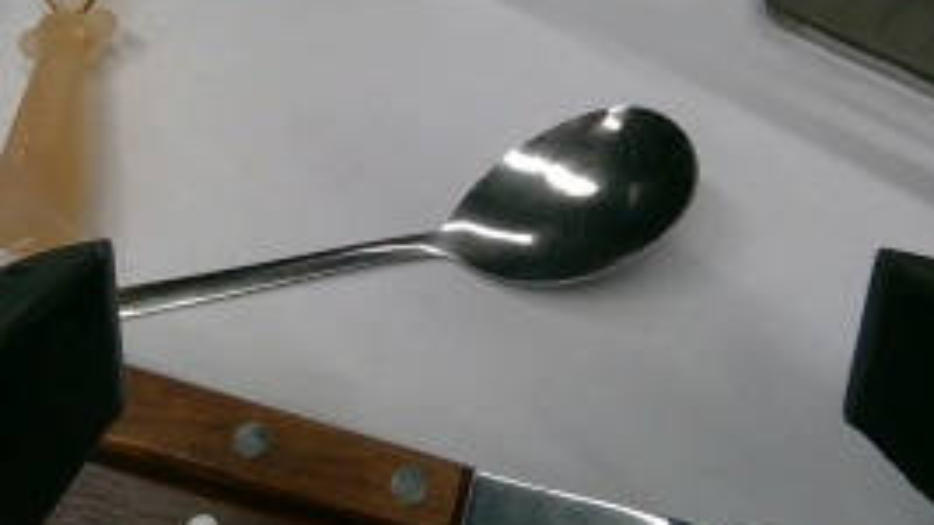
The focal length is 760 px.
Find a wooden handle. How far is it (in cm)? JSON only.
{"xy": [190, 432], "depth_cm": 12.7}
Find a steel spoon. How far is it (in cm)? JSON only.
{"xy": [582, 194], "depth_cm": 14.3}
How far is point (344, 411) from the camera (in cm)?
13.8
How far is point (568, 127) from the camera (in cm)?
15.2
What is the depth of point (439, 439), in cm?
13.3
